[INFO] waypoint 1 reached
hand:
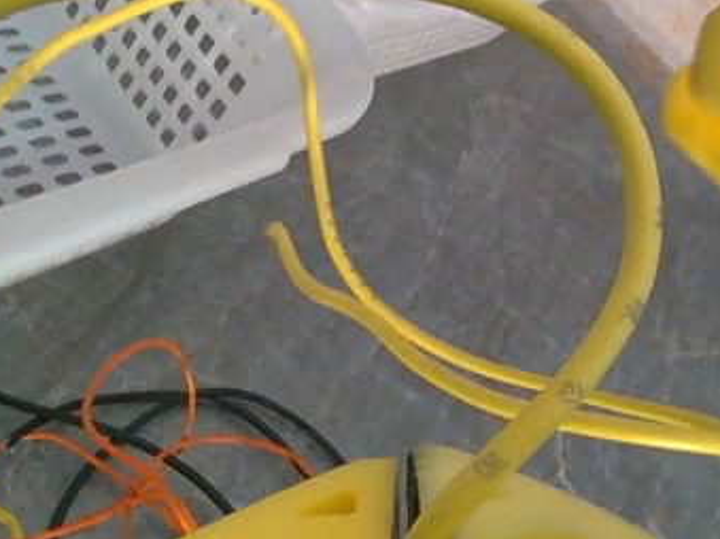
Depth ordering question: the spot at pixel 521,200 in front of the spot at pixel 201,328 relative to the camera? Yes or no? No
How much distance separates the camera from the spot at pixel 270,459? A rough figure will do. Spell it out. Thirty-one centimetres
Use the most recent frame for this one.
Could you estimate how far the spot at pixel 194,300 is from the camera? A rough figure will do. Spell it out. Thirty-three centimetres
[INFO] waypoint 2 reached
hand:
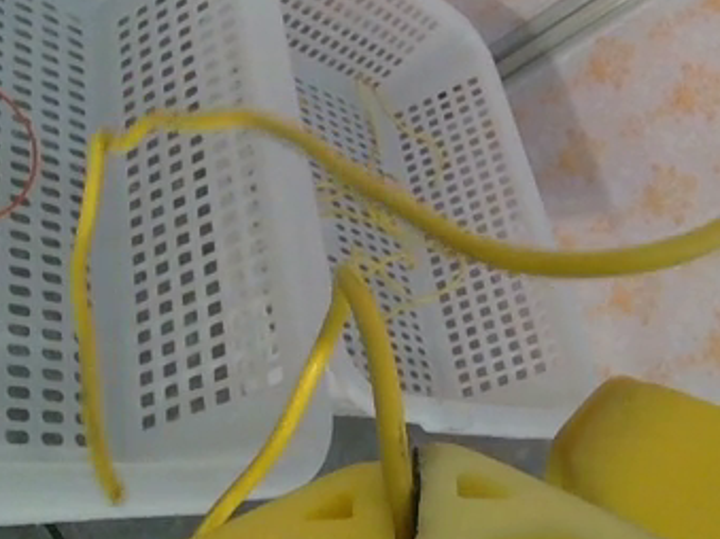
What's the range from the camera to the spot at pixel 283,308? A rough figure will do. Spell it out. Thirty-eight centimetres
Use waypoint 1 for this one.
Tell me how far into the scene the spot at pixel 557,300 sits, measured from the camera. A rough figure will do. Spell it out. Forty-three centimetres
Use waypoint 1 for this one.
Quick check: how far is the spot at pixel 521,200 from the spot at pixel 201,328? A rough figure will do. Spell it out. Twenty-one centimetres
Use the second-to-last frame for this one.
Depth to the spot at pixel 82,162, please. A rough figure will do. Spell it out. Thirty-three centimetres
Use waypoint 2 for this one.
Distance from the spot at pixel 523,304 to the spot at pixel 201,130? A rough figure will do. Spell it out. Twenty-eight centimetres
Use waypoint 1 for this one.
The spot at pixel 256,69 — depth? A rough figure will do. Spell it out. Thirty centimetres
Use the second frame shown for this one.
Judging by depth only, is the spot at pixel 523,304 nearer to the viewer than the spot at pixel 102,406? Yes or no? No
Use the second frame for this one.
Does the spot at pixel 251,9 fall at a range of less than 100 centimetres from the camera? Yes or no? Yes
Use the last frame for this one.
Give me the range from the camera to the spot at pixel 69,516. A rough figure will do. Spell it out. Twenty-six centimetres
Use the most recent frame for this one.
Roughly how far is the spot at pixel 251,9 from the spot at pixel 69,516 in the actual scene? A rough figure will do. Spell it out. Twenty-eight centimetres
